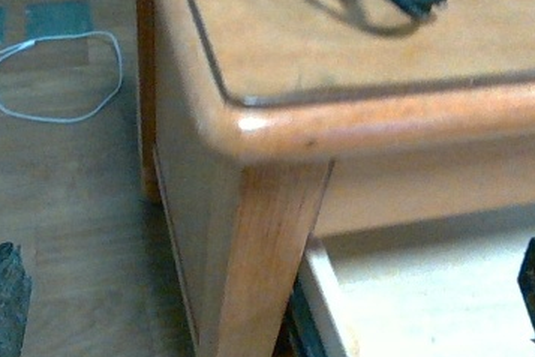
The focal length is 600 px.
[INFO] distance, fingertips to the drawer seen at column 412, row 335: 12 inches
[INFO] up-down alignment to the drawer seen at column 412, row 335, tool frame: down by 8 inches
